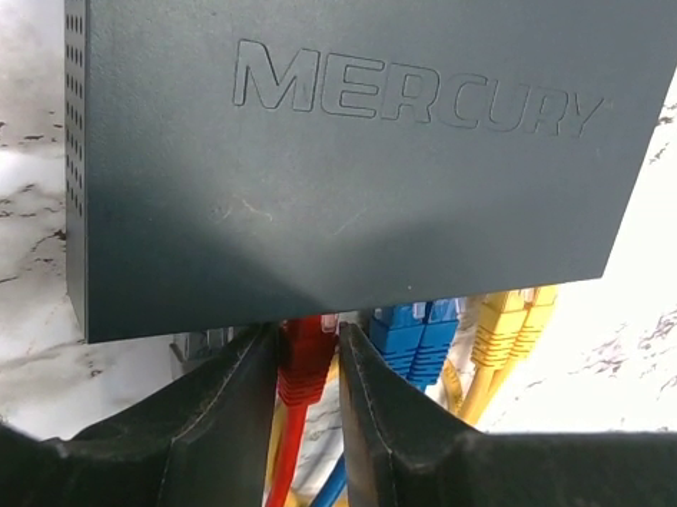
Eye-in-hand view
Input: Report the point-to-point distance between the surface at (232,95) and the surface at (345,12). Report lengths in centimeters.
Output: approx. 2.6 cm
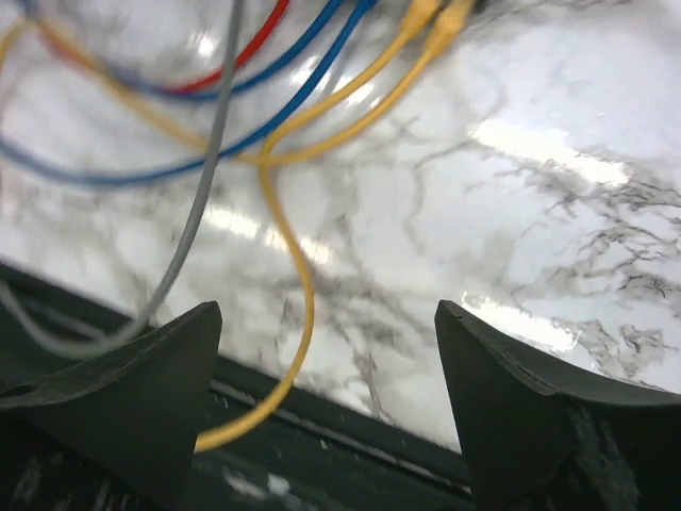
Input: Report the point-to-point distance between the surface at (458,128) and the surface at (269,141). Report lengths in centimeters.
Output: approx. 11.4 cm
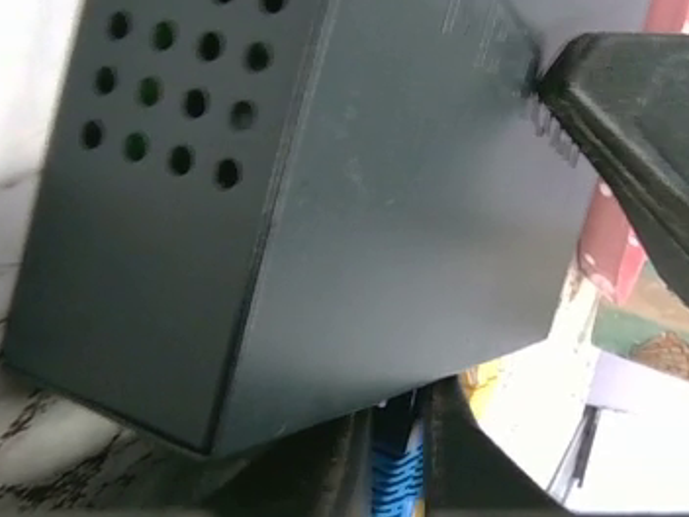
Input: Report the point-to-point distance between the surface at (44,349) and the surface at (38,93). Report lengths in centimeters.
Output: approx. 2.3 cm
